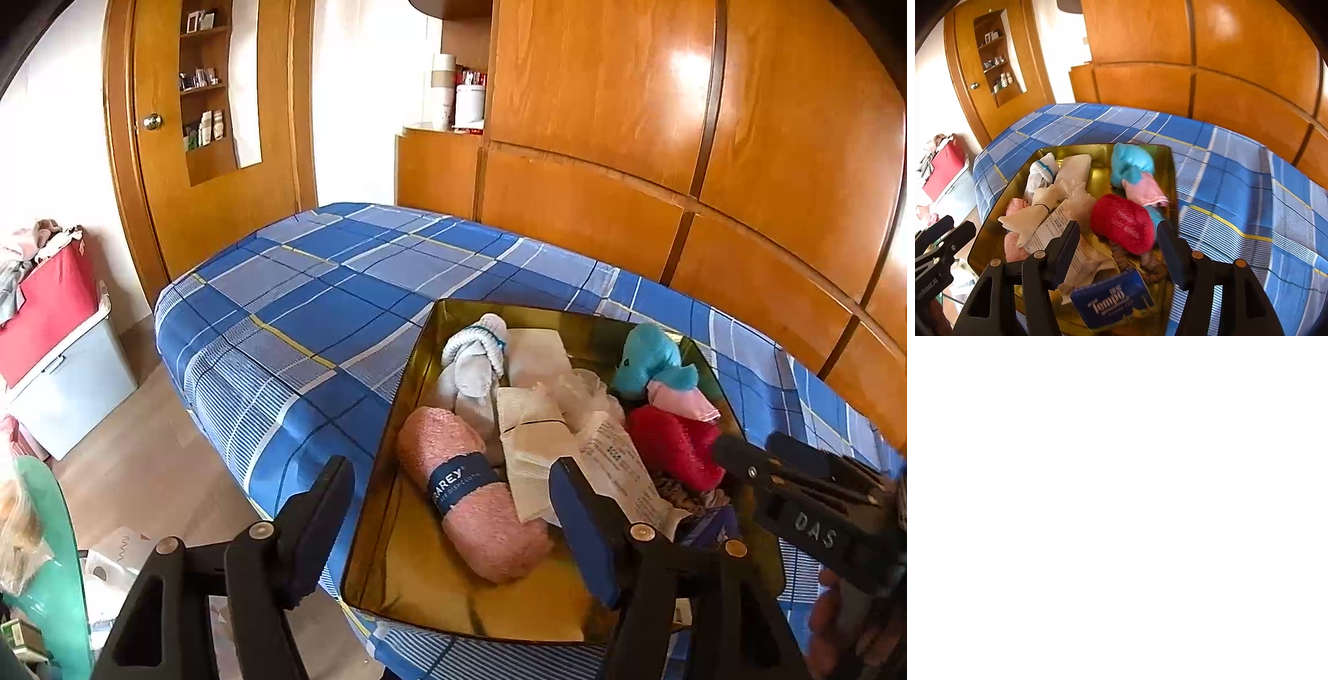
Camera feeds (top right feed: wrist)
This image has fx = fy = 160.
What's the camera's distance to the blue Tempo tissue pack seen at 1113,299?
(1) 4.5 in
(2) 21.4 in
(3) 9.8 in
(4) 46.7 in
1
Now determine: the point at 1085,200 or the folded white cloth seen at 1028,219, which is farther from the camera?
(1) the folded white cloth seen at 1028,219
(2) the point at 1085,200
2
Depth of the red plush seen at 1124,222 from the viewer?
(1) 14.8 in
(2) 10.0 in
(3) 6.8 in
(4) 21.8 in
3
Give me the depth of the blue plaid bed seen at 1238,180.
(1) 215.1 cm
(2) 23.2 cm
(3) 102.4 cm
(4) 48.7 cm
2
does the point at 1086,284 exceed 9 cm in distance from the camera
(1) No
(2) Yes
2
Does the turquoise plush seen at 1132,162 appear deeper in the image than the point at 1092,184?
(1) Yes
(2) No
2
